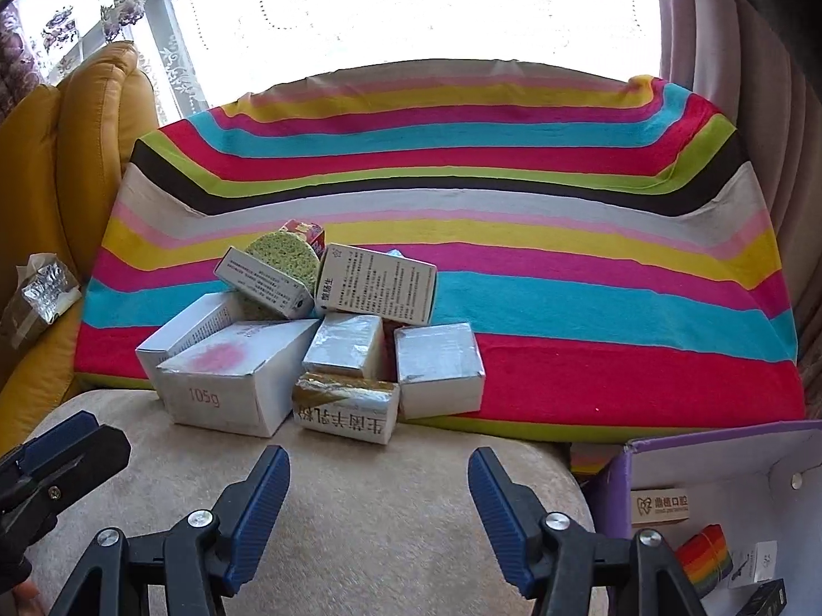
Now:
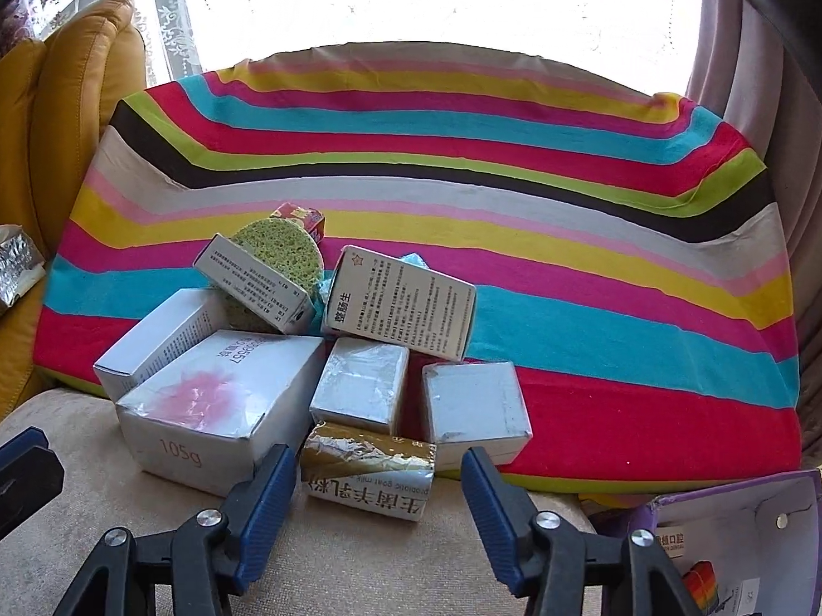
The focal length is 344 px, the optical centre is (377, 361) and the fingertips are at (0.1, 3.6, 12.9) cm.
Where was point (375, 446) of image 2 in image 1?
[349, 383]
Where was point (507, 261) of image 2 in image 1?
[484, 250]
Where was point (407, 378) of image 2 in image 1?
[383, 341]
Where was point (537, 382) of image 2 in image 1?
[506, 345]
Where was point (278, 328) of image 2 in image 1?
[283, 314]
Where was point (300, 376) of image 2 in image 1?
[296, 341]
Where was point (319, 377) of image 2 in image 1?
[310, 342]
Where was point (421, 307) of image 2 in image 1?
[389, 284]
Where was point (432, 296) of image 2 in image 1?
[398, 276]
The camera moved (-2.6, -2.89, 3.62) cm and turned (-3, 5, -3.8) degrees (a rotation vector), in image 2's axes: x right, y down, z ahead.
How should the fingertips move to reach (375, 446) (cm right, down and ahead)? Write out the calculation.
In image 1: (349, 383)
Lens distortion: small
With the camera's turn undone = (349, 383) rotated by (3, -5, 3.8) degrees = (318, 362)
Parallax in y = 362 - 446 = -84 px
Pixels from centre = 362 - 361 = 1 px
Depth = (focal length * move down - pixels from centre * move ahead) / parallax = (344 * (-2.89) - 1 * 3.62) / (-84) = (-994.16 - 3.62) / (-84) = -997.78 / (-84) = 11.9 cm
Right of the camera = (x - centre x) * depth / focal length = (375 - 377) * 11.9 / 344 = -0.1 cm
Down from the camera = (y - centre y) * depth / focal length = (446 - 361) * 11.9 / 344 = 2.9 cm
Offset = (right, down, depth) - fingertips = (-0.1, 2.9, 11.9) - (0.1, 3.6, 12.9) = (-0.2, -0.7, -1.0) cm
If I closed now, would that point be between the fingertips? yes
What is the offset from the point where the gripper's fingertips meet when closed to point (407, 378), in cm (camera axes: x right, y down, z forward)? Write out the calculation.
In image 1: (383, 341)
Lens distortion: small
With the camera's turn undone = (383, 341) rotated by (3, -5, 3.8) degrees = (355, 322)
Parallax in y = 322 - 378 = -56 px
Pixels from centre = 322 - 361 = -39 px
Depth = (focal length * move down - pixels from centre * move ahead) / parallax = (344 * (-2.89) - (-39) * 3.62) / (-56) = (-994.16 - (-141.18)) / (-56) = -852.98 / (-56) = 15.2 cm
Right of the camera = (x - centre x) * depth / focal length = (407 - 377) * 15.2 / 344 = 1.3 cm
Down from the camera = (y - centre y) * depth / focal length = (378 - 361) * 15.2 / 344 = 0.8 cm
Offset = (right, down, depth) - fingertips = (1.3, 0.8, 15.2) - (0.1, 3.6, 12.9) = (1.2, -2.8, 2.3) cm
If I closed now, would that point be between the fingertips? no
